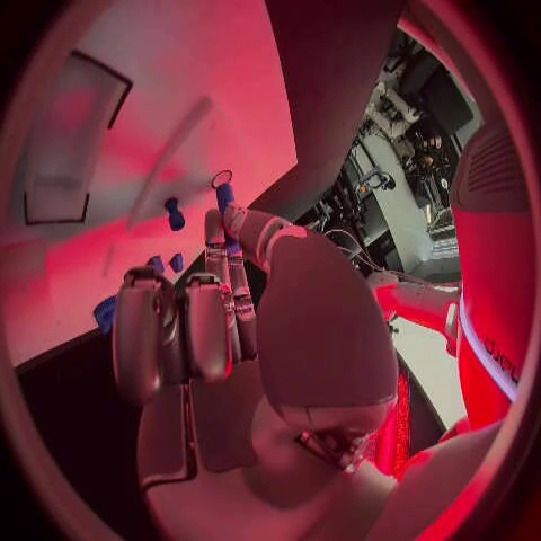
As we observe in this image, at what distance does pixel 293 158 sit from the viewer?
193 millimetres

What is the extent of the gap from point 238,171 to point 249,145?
0.091 ft

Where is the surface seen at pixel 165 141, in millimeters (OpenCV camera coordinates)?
(-64, -65, 69)

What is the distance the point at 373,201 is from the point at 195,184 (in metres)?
1.783

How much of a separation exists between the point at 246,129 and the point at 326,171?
291 mm

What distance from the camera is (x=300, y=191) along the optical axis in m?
0.335

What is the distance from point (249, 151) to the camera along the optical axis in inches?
5.17

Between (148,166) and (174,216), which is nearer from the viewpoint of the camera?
(148,166)

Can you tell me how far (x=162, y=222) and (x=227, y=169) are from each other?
0.249 ft

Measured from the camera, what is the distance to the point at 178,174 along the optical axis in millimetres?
96

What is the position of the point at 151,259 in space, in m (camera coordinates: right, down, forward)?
(-0.140, -0.010, 0.152)

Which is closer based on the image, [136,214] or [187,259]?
[136,214]

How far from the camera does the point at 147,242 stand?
5.08 inches

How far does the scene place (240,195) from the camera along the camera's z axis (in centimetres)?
18.9

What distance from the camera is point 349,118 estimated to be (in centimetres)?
16.9

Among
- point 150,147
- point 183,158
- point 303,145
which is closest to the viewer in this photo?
point 150,147

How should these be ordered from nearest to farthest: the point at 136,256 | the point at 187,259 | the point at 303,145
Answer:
1. the point at 136,256
2. the point at 303,145
3. the point at 187,259

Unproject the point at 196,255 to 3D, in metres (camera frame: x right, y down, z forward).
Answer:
(-0.124, -0.021, 0.251)

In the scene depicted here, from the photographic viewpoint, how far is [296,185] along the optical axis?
29.1 cm

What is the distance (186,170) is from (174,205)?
27mm

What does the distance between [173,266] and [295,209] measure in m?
0.369

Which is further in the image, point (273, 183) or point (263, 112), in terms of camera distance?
point (273, 183)

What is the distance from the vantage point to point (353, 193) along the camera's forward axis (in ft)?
1.656
